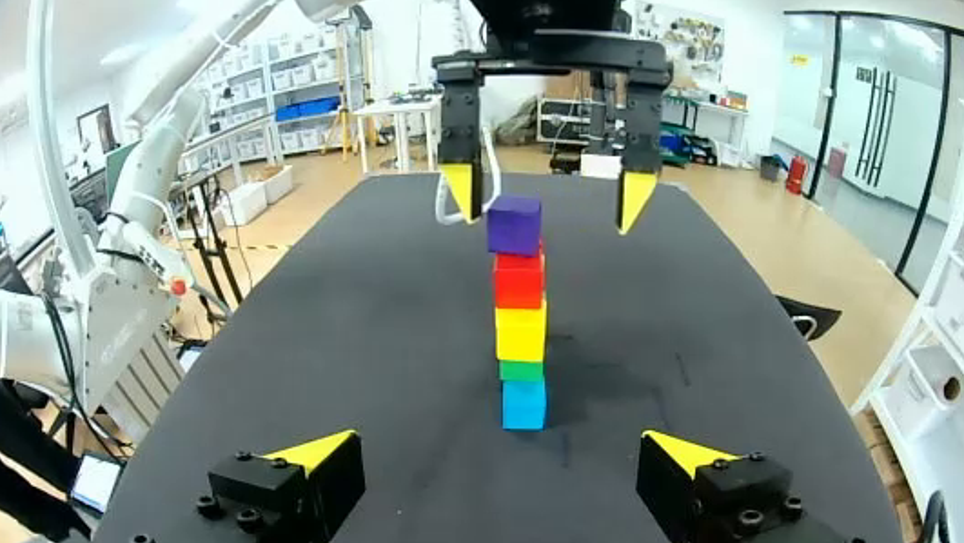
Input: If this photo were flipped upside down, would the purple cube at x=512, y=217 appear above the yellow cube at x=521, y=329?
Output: no
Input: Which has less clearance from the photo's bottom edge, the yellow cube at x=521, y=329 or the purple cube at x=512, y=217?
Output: the yellow cube
